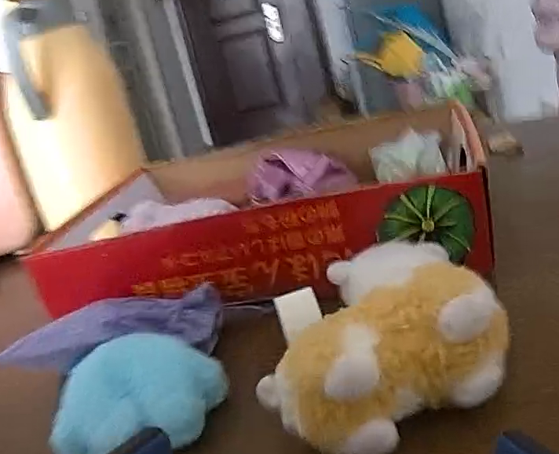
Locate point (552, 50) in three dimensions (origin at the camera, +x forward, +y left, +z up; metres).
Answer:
(0.565, -0.288, 0.199)

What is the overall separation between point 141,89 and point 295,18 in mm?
1397

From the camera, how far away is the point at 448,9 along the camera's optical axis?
2749 mm

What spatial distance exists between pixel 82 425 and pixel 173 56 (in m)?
4.75

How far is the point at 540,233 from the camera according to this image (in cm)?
38.2

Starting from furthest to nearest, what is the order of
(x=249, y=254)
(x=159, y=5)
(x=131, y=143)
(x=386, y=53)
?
(x=159, y=5), (x=386, y=53), (x=131, y=143), (x=249, y=254)

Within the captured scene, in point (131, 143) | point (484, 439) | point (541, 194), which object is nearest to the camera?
point (484, 439)

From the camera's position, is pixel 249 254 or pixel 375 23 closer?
pixel 249 254

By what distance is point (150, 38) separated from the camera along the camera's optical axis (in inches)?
166.50

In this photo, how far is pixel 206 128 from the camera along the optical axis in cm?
501.9

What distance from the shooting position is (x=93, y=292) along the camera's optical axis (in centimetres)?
40.1

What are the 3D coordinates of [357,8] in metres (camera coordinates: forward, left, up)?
(3.011, -0.400, 1.197)

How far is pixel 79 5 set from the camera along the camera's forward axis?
320.6 cm

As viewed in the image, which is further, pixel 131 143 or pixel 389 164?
pixel 131 143

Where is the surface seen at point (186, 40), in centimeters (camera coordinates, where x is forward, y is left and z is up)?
(478.6, 80.7, 159.6)

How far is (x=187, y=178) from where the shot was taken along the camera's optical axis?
1.979ft

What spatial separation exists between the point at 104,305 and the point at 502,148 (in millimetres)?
437

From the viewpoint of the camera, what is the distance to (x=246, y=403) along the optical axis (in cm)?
29.0

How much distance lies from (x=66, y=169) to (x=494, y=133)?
1.595 feet

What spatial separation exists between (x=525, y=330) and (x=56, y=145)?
511mm

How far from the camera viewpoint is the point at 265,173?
537 mm

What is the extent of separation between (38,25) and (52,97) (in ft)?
0.28
